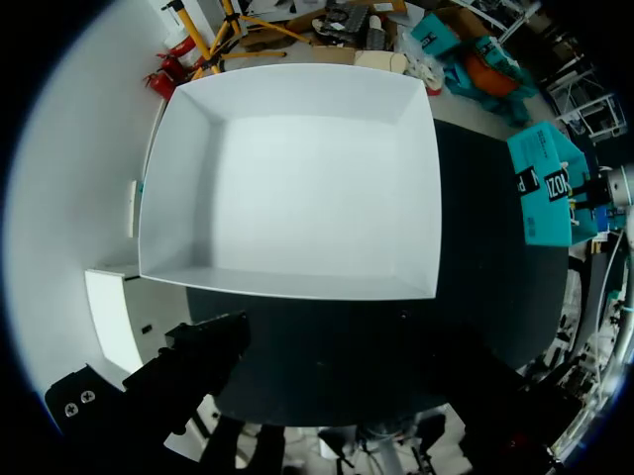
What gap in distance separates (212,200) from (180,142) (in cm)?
12.5

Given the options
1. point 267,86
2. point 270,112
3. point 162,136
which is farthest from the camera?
point 270,112

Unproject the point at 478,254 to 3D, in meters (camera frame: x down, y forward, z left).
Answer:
(0.025, 0.348, -0.326)

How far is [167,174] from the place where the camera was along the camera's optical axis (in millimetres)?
247

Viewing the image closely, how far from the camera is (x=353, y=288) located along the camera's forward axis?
247 millimetres

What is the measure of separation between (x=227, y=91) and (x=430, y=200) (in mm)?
347

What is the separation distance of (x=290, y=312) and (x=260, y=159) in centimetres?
27.4

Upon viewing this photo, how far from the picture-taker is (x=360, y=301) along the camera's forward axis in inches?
13.57

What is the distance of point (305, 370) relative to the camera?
0.347 meters

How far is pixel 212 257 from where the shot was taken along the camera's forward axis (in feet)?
1.126

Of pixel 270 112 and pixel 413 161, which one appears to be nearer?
pixel 413 161

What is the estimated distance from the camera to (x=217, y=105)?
284 millimetres

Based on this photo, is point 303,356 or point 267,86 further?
point 303,356

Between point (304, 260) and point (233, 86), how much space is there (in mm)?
316

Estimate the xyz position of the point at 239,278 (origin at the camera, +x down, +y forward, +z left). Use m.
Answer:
(0.050, 0.272, 0.115)

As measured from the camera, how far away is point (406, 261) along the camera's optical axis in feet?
0.955

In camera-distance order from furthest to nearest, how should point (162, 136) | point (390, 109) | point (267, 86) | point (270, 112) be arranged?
point (270, 112) → point (390, 109) → point (267, 86) → point (162, 136)

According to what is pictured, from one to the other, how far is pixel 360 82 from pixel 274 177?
0.211m

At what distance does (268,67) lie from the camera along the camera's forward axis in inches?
8.16

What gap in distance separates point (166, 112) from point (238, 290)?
0.289m

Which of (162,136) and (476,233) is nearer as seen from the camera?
(162,136)

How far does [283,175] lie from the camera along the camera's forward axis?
34.2cm

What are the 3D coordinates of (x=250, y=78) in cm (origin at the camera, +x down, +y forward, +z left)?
(-24.5, 22.7, 10.8)
